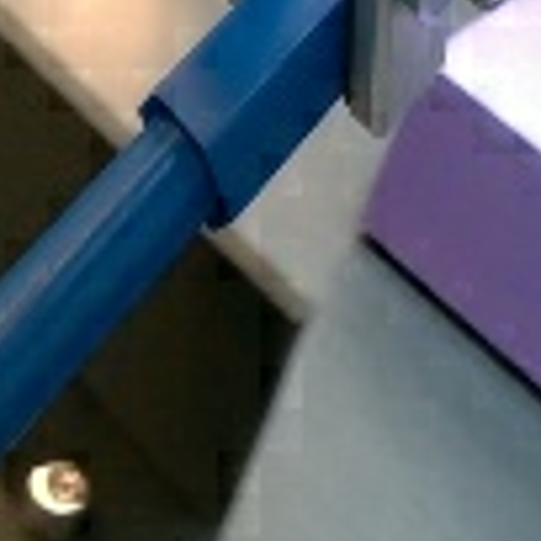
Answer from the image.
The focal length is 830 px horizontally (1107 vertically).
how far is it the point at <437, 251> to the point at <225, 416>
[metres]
roughly 0.13 m
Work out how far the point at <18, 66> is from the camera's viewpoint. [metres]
roughly 0.17 m
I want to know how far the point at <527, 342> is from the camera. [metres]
roughly 0.26 m
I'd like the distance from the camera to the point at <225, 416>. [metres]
roughly 0.16 m
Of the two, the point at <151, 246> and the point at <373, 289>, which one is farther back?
the point at <373, 289>
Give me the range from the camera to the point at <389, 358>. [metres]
roughly 0.25 m
